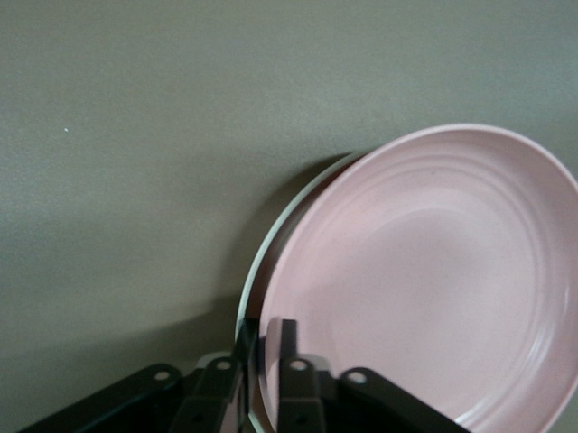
the spot at (444,47) vs the beige plate at pixel (255,279) closest:
The beige plate at pixel (255,279)
nearer item, the spot at (94,348) vs the spot at (496,267):
The spot at (94,348)
distance from camera to the spot at (142,124):
0.159 m
the beige plate at pixel (255,279) / the spot at (142,124) distance:
0.090 m
the spot at (545,181) z-depth:
0.189 m
camera range to the spot at (442,93):
0.204 m
depth of the spot at (282,142):
0.179 m
